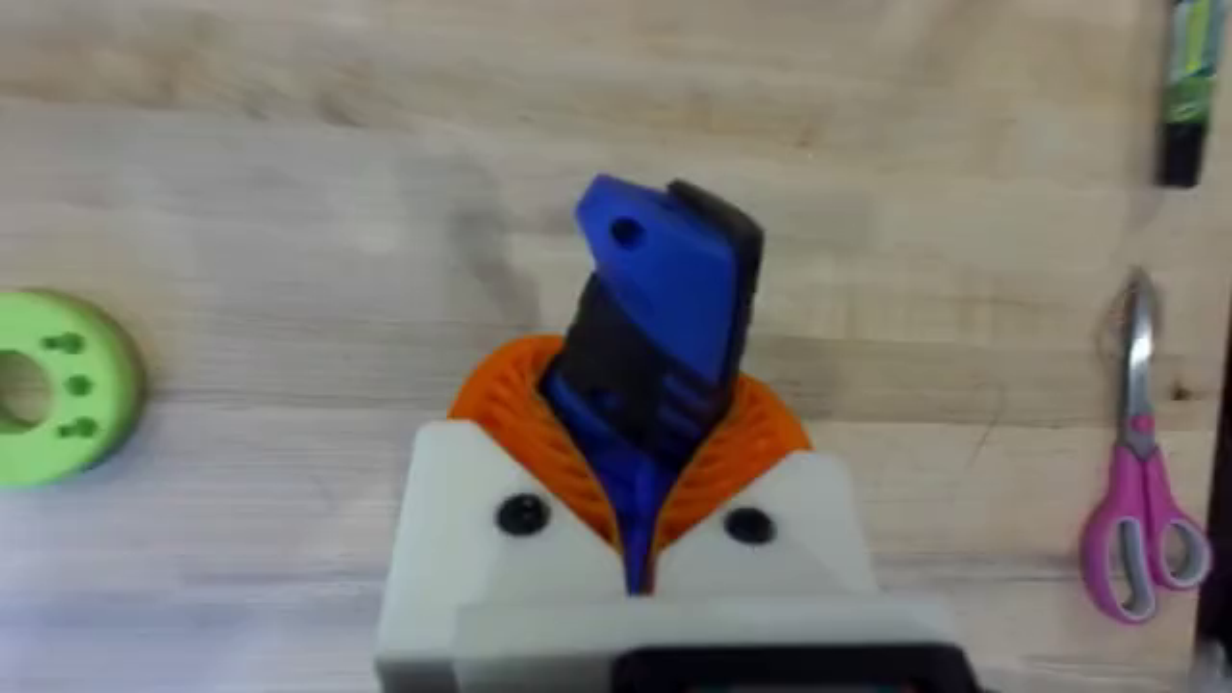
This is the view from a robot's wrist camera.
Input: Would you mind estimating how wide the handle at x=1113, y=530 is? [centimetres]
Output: 3.7 centimetres
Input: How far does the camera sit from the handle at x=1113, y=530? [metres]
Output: 0.416 metres
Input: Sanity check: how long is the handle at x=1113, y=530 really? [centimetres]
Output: 8.5 centimetres
